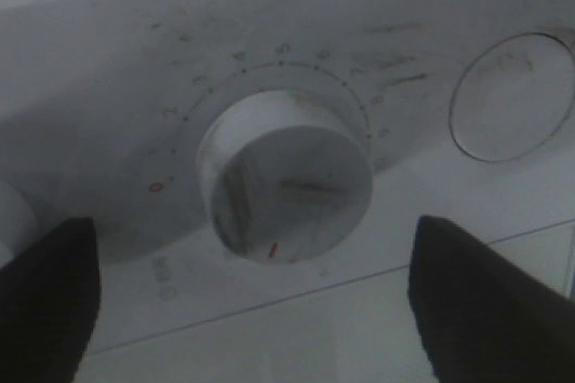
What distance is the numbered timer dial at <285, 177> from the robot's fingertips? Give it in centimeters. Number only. 2.0
